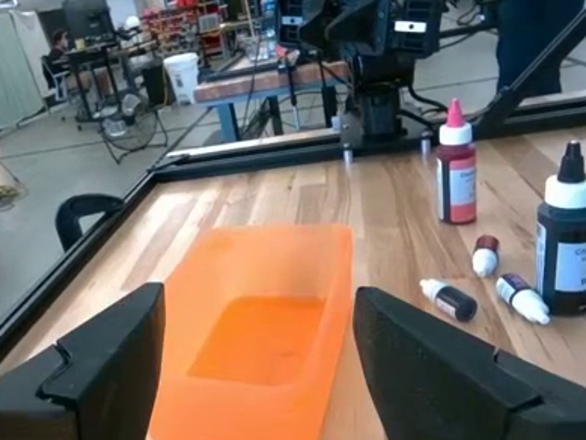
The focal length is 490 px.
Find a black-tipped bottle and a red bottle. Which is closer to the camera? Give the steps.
Black-tipped bottle: at (568, 214), depth ≈ 30.9 cm
Red bottle: at (457, 151), depth ≈ 45.3 cm
Comparison: 30.9 < 45.3
Closer: black-tipped bottle
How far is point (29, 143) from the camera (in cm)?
494.2
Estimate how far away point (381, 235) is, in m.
0.494
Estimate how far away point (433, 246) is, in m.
0.455
